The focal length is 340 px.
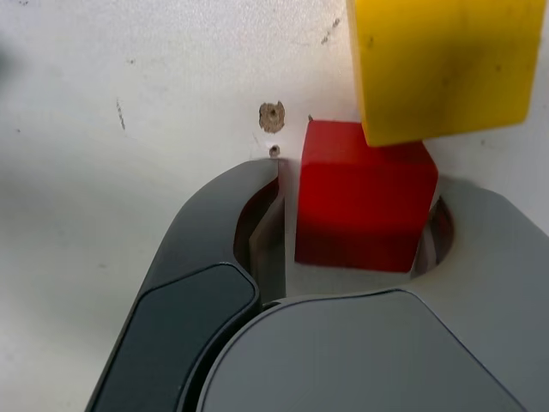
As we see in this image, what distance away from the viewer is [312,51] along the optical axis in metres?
0.12

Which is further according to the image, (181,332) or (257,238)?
(257,238)

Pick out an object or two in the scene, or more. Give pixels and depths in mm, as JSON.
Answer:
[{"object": "yellow cube", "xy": [442, 65], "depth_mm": 79}, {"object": "red cube", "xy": [360, 201], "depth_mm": 100}]

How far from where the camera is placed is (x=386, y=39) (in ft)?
0.26

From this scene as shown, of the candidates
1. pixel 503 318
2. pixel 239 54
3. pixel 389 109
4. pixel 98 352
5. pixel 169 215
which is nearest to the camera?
pixel 503 318

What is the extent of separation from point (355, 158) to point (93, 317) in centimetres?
20.5

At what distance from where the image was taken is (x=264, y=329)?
6.0 centimetres

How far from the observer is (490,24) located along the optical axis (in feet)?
0.24

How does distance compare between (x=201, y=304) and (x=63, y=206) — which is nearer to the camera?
(x=201, y=304)

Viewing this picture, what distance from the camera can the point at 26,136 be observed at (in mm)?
153

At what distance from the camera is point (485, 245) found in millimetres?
74

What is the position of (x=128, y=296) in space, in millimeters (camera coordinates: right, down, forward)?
(-87, 55, 203)

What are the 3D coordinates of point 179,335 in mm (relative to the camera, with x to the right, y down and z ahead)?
(-18, 24, 63)

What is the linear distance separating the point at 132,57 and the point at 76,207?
8.6 cm

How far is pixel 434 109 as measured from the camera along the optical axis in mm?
85

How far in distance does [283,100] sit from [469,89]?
2.59 inches

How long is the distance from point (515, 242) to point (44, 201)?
199 millimetres

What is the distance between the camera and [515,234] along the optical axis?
0.249 feet
